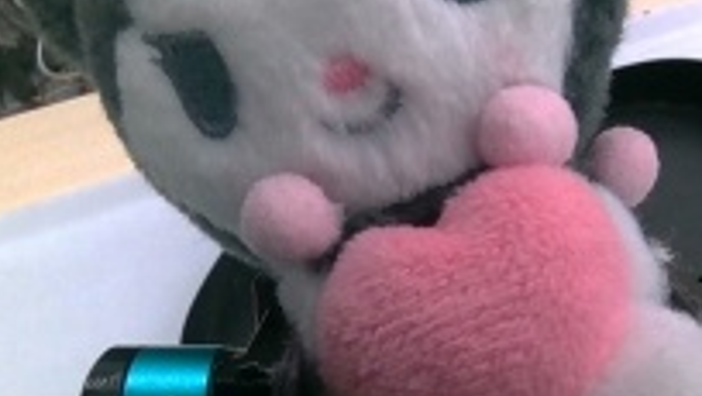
The range from the camera to the surface at [559, 43] is 8.4cm.
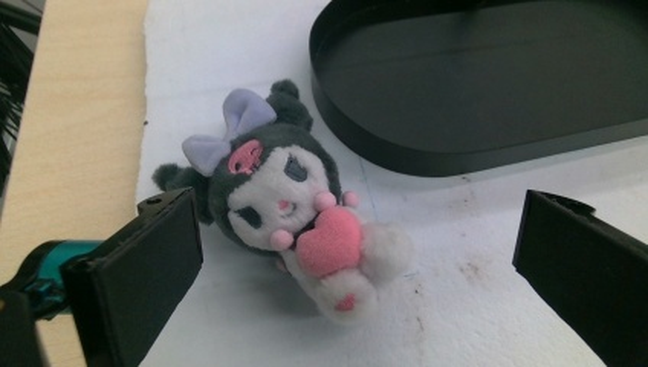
The range from the camera to the surface at [268, 110] is 16.2cm.
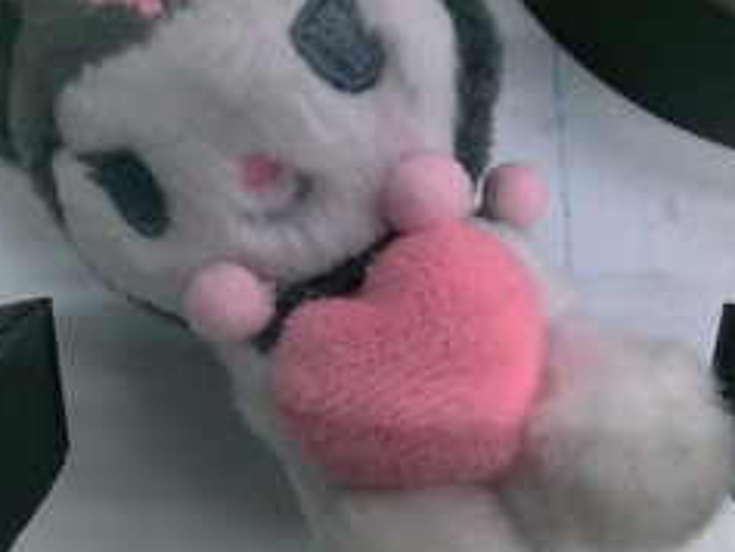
The range from the camera to the surface at [38, 23] is 7.4cm.
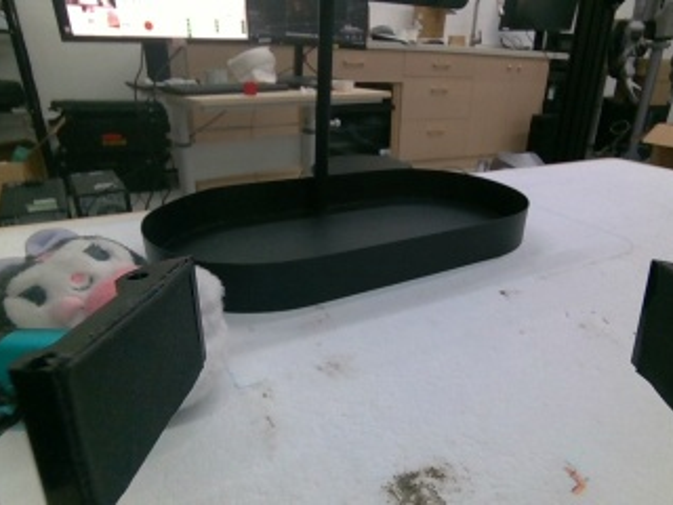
The range from the camera to the surface at [7, 215] is 127.7cm.
